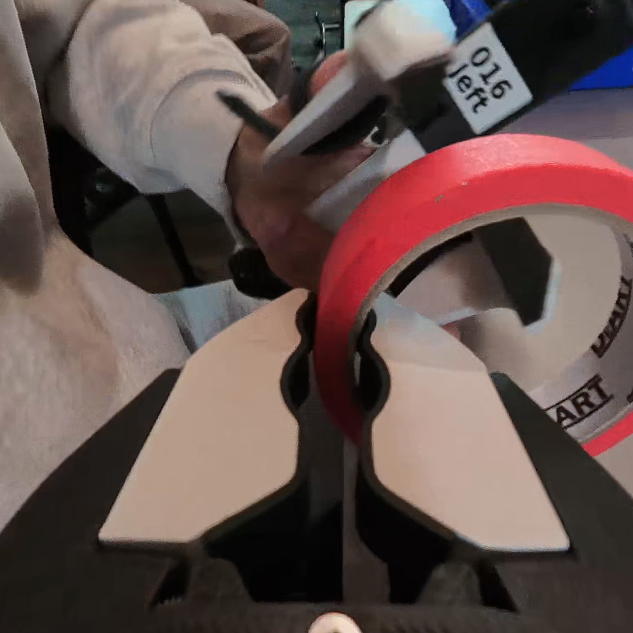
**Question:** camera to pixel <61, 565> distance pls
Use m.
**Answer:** 0.063

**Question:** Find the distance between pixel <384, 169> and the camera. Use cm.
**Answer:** 18.0

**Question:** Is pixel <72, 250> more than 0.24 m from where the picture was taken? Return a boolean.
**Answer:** True

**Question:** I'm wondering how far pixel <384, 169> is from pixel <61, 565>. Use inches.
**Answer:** 6.2

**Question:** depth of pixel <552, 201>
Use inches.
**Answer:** 3.7

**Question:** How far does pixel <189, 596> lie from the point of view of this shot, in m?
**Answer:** 0.060

